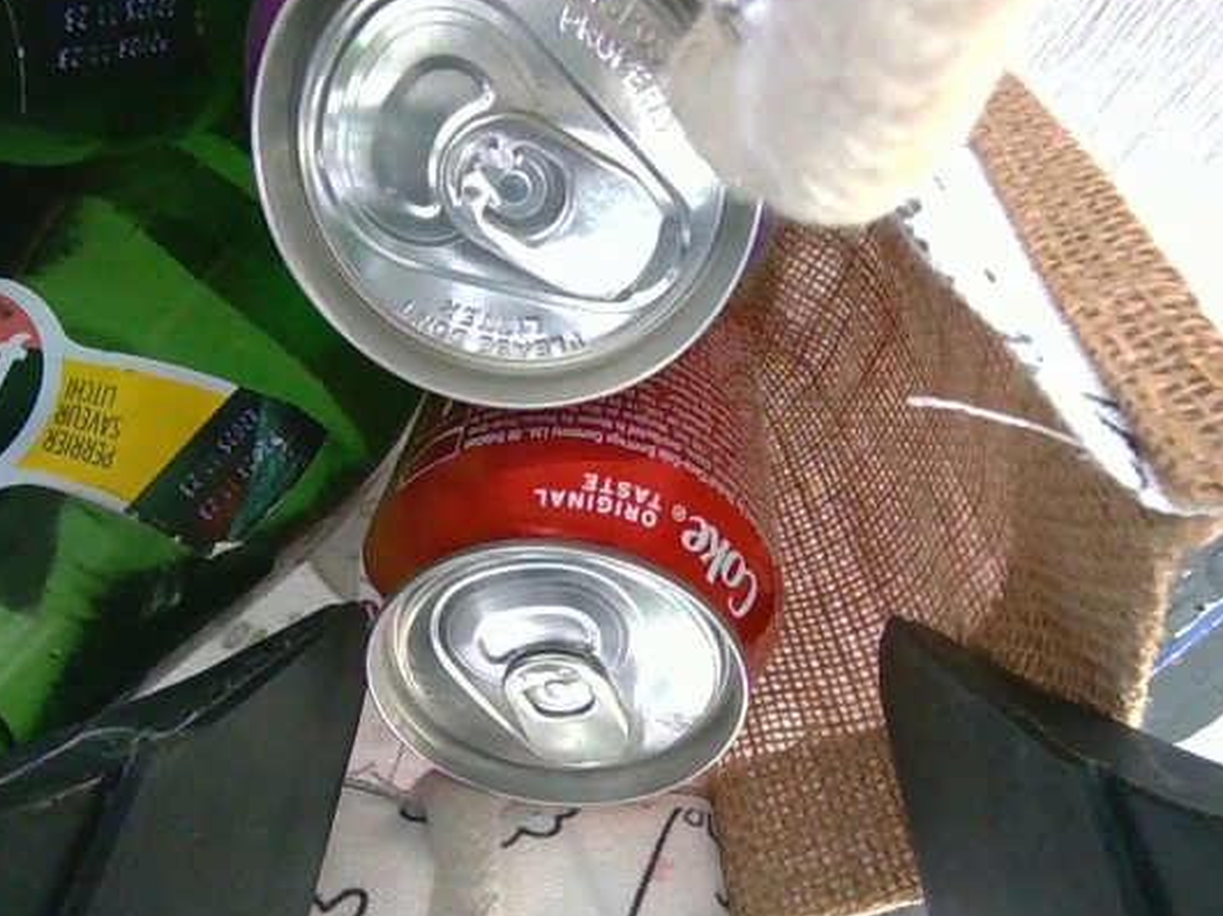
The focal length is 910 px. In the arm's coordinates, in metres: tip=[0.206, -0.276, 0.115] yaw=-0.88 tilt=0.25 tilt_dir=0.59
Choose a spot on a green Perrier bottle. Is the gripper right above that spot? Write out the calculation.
Green Perrier bottle: at (107, 404)
Spot straight below the gripper: (624, 625)
Gap right in the picture ~ -0.058 m
Gap up in the picture ~ 0.054 m
Picture right, in the arm's axes = (cos(yaw), sin(yaw)) = (cos(-0.88), sin(-0.88)) = (0.637, -0.771)
Picture up, in the arm's axes = (-sin(yaw), cos(yaw)) = (0.771, 0.637)
Move = gap right * picture right + gap up * picture up = -0.058 * (0.637, -0.771) + 0.054 * (0.771, 0.637) = (0.005, 0.079) m
Target = tip + move = (0.206, -0.276) + (0.005, 0.079) = (0.211, -0.197) m
Distance to move = sqrt(0.005**2 + 0.079**2) = 0.079 m
Lined up (within 0.02 m)? 0.079 >= 0.02, so no
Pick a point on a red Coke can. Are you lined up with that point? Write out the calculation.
Red Coke can: at (568, 601)
Spot straight below the gripper: (624, 625)
Gap right in the picture ~ -0.007 m
Gap up in the picture ~ 0.026 m
Picture right, in the arm's axes = (cos(yaw), sin(yaw)) = (cos(-0.88), sin(-0.88)) = (0.637, -0.771)
Picture up, in the arm's axes = (-sin(yaw), cos(yaw)) = (0.771, 0.637)
Move = gap right * picture right + gap up * picture up = -0.007 * (0.637, -0.771) + 0.026 * (0.771, 0.637) = (0.016, 0.022) m
Target = tip + move = (0.206, -0.276) + (0.016, 0.022) = (0.222, -0.254) m
Distance to move = sqrt(0.016**2 + 0.022**2) = 0.027 m
Lined up (within 0.02 m)? 0.027 >= 0.02, so no
